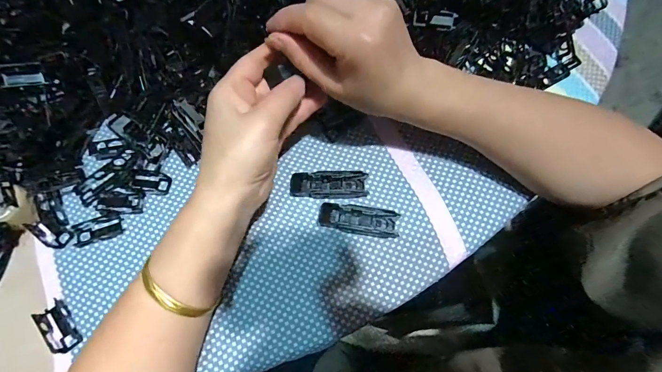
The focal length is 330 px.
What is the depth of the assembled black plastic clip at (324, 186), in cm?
28.9
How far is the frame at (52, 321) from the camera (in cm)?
26.0
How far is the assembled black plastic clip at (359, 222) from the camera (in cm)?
28.2
